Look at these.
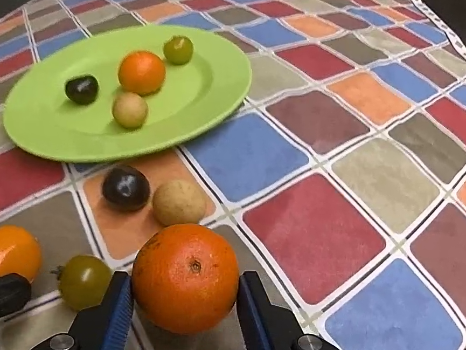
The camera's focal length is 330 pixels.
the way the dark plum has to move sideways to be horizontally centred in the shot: right.
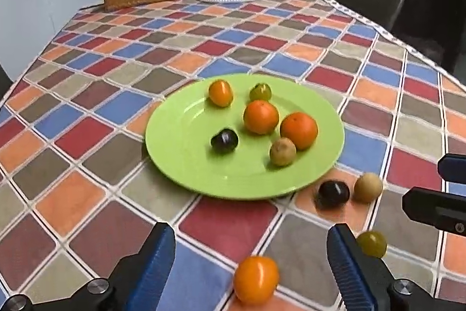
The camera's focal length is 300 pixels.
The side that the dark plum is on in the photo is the right.
